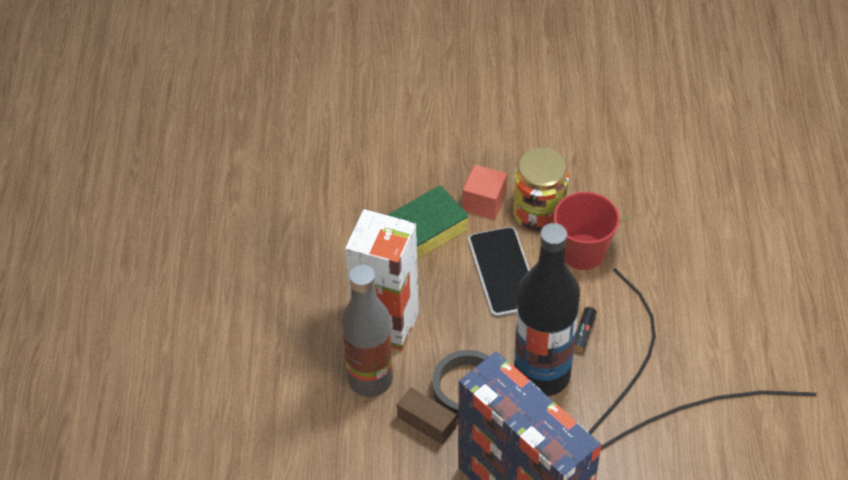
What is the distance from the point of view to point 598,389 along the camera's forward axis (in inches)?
80.75

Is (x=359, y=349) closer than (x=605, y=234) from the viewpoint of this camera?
Yes

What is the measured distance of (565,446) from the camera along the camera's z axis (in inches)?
69.42

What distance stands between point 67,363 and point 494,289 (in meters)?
0.583

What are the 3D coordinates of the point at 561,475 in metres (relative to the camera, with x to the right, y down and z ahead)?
(0.153, 0.262, 1.744)

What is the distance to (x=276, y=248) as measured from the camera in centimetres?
220.0

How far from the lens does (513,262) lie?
216.8 cm

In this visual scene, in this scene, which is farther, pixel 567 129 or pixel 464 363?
pixel 567 129

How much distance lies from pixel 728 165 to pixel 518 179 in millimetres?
339

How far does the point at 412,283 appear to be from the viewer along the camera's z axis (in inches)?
80.39

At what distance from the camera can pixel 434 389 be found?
6.649 feet

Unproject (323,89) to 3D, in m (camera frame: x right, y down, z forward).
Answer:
(-0.153, -0.229, 2.382)

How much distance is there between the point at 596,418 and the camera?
202.4 cm

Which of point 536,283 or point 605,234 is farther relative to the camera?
point 605,234

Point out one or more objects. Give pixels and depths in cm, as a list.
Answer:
- bottle (547, 316): 189.9 cm
- block (484, 192): 219.1 cm

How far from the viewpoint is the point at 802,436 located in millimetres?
2004

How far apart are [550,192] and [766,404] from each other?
1.324ft

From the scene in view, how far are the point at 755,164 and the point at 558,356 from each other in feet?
1.664
